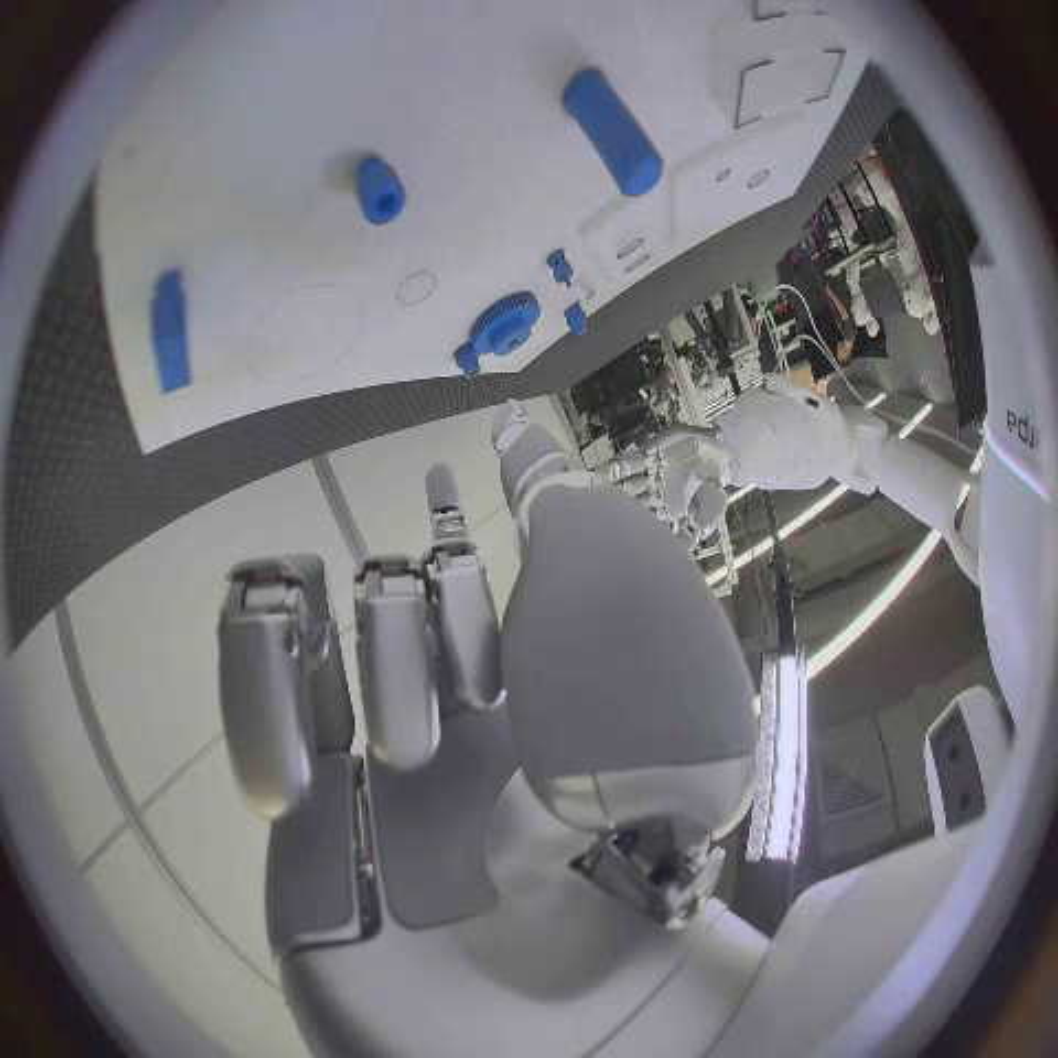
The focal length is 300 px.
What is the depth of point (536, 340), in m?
0.329
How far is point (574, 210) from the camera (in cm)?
13.8
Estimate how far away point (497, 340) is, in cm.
22.2
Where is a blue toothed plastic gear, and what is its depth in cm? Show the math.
Position in the image: (505, 325)
Endpoints: (474, 351), (535, 301)
Size in pixels = √((535 − 474)² + (351 − 301)²) = 79 px
Physical size ≈ 6.0 cm
Depth = focal length × physical size ÷ size in pixels = 300 × 6.0 ÷ 79 = 22.8 cm
